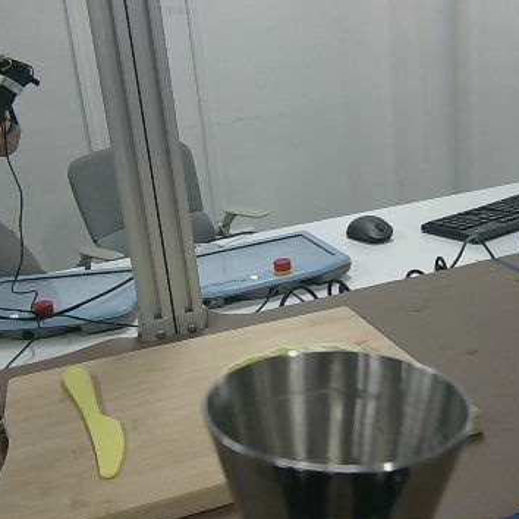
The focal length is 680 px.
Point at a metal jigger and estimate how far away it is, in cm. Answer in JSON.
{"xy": [339, 442], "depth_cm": 18.0}
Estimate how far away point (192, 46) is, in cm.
248.2
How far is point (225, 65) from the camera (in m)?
2.54
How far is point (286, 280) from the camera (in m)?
1.07
